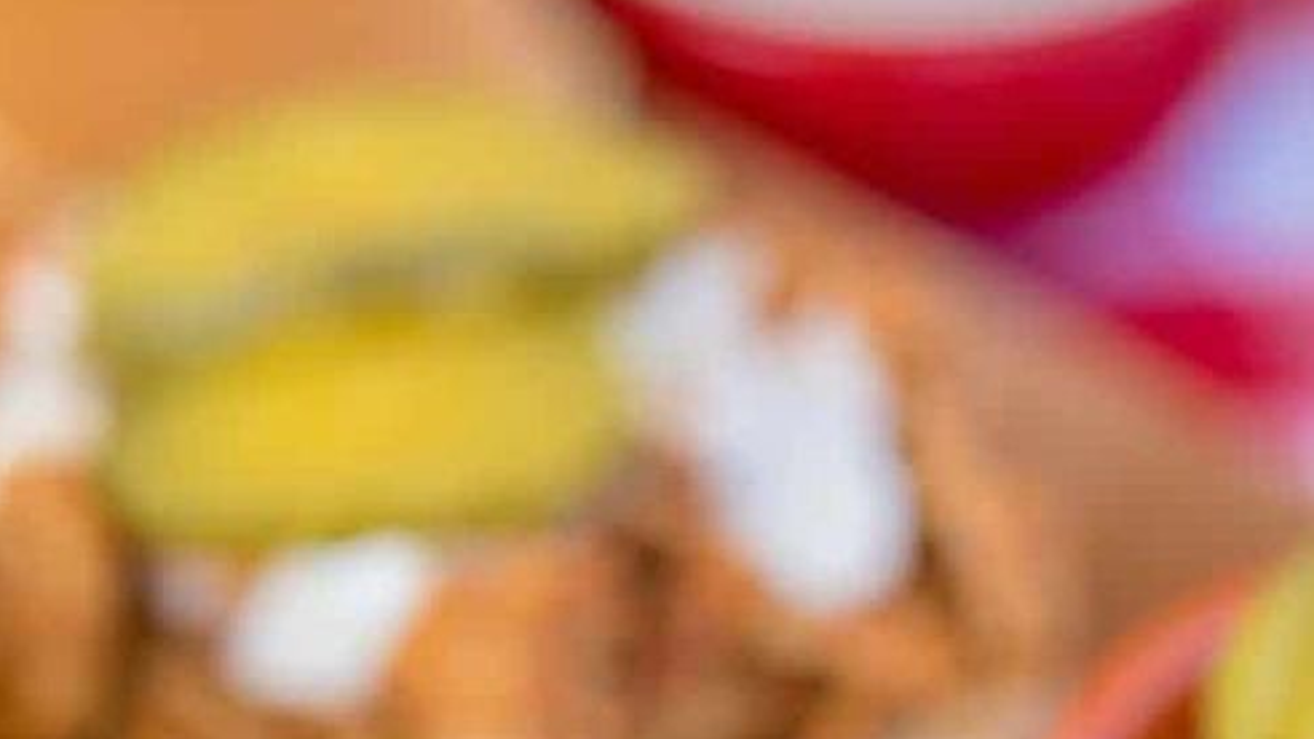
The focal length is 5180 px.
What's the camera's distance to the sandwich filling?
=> 42.7 centimetres
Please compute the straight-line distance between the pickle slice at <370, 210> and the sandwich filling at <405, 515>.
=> 2.9 centimetres
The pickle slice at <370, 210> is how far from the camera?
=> 44.1 centimetres
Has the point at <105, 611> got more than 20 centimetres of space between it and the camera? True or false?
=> true
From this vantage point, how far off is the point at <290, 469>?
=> 42.8 centimetres
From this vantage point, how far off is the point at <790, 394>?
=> 44.7 centimetres
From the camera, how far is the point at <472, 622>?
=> 42.2 centimetres
